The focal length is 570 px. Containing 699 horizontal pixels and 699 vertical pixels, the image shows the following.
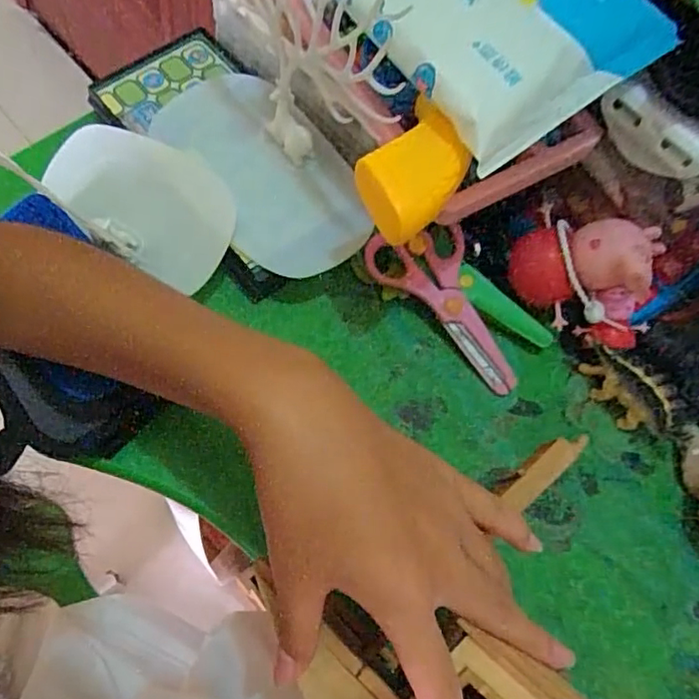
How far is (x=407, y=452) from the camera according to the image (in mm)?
225

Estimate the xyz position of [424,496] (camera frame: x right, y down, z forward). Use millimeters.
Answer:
(26, 57, 218)

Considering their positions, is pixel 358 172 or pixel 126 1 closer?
pixel 358 172

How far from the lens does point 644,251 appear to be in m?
0.355

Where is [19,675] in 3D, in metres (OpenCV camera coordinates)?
(-0.232, 0.231, 0.339)

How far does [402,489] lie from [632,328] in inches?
9.02

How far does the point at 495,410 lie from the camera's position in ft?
1.199

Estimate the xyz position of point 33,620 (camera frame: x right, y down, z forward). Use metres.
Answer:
(-0.238, 0.205, 0.369)

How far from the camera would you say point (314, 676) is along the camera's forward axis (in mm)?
223

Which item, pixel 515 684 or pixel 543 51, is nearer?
pixel 515 684

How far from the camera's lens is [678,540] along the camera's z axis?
0.349 m

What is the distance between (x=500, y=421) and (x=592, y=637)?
0.125m

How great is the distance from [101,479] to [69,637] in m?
0.533

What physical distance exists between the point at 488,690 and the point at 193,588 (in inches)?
29.56

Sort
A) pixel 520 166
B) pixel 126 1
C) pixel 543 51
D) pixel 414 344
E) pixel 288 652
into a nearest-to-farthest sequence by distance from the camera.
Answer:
pixel 288 652
pixel 543 51
pixel 520 166
pixel 414 344
pixel 126 1

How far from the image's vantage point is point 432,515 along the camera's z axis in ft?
0.715

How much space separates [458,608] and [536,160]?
0.772 ft

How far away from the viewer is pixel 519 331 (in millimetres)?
385

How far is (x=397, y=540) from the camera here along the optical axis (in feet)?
0.665

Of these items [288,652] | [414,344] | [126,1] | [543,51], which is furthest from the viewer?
[126,1]

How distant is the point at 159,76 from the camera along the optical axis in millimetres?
410

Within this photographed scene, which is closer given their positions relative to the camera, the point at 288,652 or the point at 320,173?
the point at 288,652

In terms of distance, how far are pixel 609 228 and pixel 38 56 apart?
1.640m
